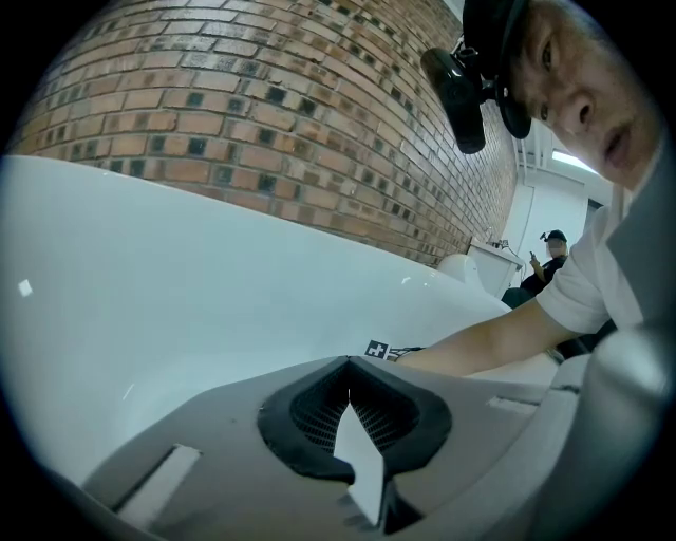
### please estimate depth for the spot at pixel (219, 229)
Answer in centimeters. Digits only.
32

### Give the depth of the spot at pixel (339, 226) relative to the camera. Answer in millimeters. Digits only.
534

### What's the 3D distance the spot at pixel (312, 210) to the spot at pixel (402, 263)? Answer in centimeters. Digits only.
39

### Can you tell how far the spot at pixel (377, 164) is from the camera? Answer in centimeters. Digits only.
49

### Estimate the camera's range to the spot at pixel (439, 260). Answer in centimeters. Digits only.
101

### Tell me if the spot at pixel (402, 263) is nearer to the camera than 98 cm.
yes

